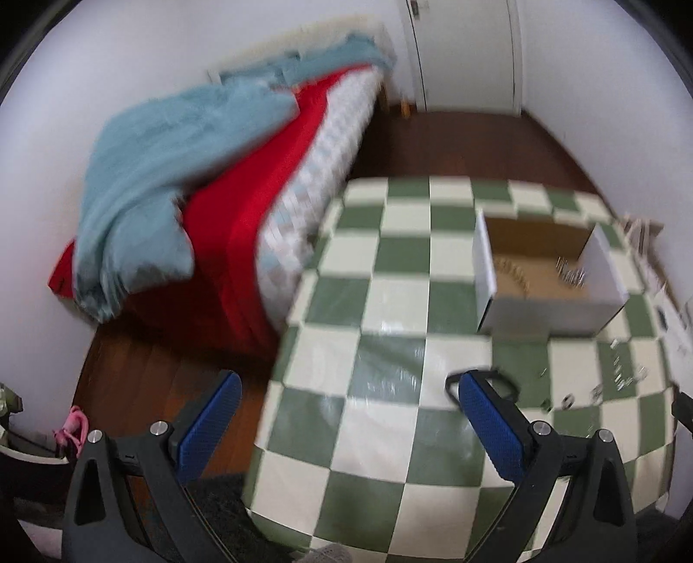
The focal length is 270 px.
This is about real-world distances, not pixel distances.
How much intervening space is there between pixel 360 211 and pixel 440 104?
6.731ft

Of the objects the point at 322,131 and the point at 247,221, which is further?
the point at 322,131

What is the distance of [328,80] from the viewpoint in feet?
3.505

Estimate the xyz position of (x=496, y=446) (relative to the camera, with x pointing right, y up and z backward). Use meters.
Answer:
(0.050, -0.051, -0.068)

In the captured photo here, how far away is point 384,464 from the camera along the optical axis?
21.3 centimetres

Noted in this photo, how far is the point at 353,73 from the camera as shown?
1.122m

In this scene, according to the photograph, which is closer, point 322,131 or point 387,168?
point 322,131

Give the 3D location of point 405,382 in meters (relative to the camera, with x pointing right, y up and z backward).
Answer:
(0.058, -0.091, -0.257)

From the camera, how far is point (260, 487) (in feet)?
0.711

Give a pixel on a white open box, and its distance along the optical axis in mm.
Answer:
(550, 310), 211 mm

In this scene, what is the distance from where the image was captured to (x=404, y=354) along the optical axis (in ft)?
0.900

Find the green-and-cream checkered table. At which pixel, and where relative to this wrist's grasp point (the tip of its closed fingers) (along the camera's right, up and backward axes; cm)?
[390, 303], offset (5.0, 2.3, -18.3)

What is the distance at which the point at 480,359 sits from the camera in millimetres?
250

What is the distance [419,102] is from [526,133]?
0.903 meters

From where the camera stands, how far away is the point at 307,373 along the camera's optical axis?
285 mm

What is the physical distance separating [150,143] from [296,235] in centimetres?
61.4

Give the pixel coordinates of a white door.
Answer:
(468, 52)

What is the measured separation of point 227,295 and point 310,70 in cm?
170.1

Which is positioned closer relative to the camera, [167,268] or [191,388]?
[167,268]

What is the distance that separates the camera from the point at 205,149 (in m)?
0.495
